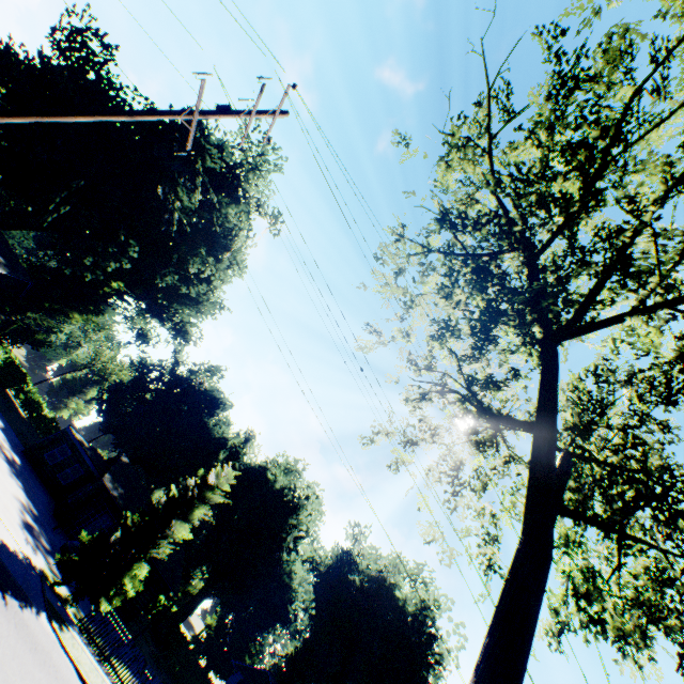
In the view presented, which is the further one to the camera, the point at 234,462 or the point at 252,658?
the point at 252,658

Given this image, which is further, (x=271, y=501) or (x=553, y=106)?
(x=271, y=501)

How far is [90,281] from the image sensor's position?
36.3 m

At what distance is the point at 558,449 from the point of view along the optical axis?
11312 millimetres

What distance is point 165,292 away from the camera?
44719 mm

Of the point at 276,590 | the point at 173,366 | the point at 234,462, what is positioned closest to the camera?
the point at 276,590

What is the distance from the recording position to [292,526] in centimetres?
3972

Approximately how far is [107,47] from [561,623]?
4479 cm

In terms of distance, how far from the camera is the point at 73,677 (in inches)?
476

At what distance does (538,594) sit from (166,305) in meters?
51.1

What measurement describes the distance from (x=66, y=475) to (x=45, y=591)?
28787 millimetres

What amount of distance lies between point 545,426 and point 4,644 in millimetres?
15069

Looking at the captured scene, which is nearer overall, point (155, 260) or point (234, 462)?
point (155, 260)

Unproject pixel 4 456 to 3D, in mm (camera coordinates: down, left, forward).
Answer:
(7244, 21259, 21562)

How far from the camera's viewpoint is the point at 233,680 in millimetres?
38969

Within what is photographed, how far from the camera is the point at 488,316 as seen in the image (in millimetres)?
10805

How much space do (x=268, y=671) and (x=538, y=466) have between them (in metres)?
47.1

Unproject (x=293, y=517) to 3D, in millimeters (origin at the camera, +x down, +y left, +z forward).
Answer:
(20466, 5661, 39812)

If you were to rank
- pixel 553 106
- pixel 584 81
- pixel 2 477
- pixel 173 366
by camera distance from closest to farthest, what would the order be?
pixel 584 81, pixel 553 106, pixel 2 477, pixel 173 366

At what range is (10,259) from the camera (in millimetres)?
29656

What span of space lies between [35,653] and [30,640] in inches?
17.0

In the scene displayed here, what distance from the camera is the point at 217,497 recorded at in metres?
19.8

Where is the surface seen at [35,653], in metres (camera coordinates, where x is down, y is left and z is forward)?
(9.64, 9.47, 10.58)
